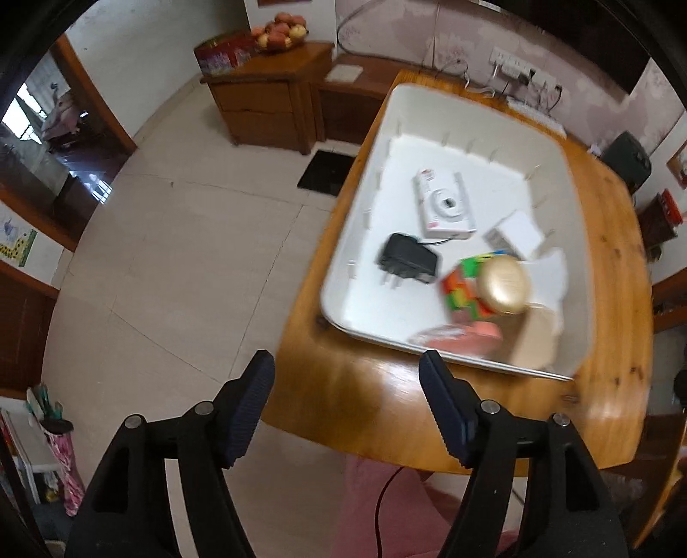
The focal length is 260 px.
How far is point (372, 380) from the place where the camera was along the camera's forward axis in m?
0.240

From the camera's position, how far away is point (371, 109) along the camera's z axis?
3.101 feet

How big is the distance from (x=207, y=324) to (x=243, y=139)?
3.163 feet

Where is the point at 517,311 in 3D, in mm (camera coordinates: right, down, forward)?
(148, 21, 190)

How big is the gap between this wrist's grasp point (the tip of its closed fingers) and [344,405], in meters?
0.128

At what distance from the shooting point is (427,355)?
10.7 centimetres

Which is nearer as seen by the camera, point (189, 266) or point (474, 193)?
point (474, 193)

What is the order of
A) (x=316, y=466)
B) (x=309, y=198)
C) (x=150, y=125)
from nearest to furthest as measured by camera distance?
(x=316, y=466) < (x=309, y=198) < (x=150, y=125)

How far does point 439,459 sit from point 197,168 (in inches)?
61.74

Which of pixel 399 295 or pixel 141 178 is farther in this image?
pixel 141 178

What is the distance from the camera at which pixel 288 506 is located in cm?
72.5

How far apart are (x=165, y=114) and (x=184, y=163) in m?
0.905

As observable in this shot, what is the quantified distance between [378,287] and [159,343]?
106.2 centimetres

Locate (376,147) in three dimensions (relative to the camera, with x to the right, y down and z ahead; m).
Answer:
(0.030, -0.133, 0.225)

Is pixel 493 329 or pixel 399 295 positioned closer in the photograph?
pixel 493 329

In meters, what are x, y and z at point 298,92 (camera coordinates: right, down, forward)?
(-0.182, -0.773, 0.823)

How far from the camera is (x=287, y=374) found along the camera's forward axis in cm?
24.1

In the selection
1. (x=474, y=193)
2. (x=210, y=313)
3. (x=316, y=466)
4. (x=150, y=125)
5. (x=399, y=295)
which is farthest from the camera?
(x=150, y=125)

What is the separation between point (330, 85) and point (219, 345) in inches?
44.76

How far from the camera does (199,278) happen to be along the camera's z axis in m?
0.983

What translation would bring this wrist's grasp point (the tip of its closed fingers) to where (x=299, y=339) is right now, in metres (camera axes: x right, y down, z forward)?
(-0.044, 0.016, 0.121)

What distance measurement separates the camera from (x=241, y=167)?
1166 mm

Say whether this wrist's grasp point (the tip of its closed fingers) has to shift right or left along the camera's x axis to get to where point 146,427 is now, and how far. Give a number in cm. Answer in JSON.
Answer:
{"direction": "left", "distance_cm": 6.4}

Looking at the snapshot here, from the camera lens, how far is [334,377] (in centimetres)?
24.1

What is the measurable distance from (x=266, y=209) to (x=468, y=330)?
1.047 metres

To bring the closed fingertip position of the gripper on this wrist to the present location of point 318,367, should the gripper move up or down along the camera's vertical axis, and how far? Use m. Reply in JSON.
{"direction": "down", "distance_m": 0.042}

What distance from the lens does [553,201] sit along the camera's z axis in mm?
253
